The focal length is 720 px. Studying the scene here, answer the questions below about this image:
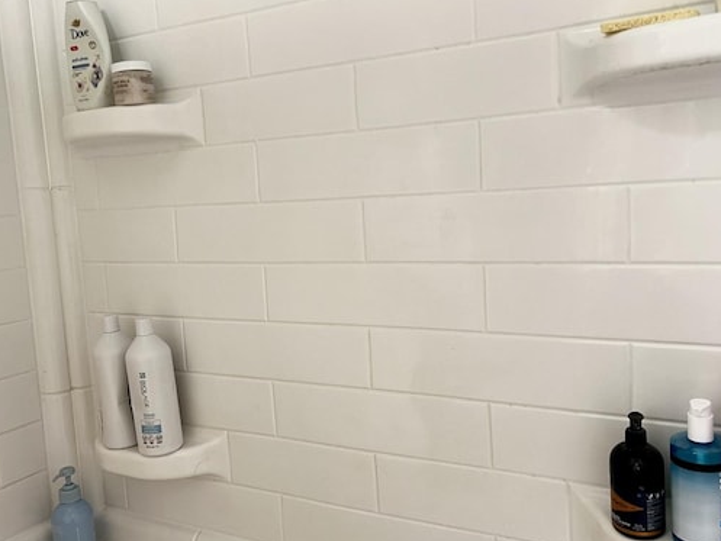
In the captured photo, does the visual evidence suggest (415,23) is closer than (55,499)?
Yes

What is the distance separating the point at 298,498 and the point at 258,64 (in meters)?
0.72

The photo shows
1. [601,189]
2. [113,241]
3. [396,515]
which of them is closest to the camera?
[601,189]

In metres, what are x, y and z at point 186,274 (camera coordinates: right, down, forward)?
(-0.31, 0.01, 1.27)

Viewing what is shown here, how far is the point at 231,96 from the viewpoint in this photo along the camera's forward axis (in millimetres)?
1178

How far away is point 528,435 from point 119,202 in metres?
0.83

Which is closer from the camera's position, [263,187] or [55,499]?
[263,187]

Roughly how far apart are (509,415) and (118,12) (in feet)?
3.15

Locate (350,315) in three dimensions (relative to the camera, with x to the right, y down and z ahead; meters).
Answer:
(-0.02, 0.07, 1.12)

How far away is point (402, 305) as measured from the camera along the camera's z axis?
107 cm

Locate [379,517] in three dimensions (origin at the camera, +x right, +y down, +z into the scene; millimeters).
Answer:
(30, 390, 1136)

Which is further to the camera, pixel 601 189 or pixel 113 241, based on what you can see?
pixel 113 241

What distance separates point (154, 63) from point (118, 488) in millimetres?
815

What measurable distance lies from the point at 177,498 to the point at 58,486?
0.86ft

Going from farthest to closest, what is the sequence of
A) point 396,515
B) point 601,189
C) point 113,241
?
1. point 113,241
2. point 396,515
3. point 601,189

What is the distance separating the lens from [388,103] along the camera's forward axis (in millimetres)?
1047

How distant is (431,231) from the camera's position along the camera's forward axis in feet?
3.40

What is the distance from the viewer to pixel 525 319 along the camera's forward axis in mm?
987

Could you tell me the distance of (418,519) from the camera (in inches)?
43.4

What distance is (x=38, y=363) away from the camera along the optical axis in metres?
1.37

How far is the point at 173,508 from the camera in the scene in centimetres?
134

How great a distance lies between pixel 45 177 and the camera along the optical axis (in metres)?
1.35

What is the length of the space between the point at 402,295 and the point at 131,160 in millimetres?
574
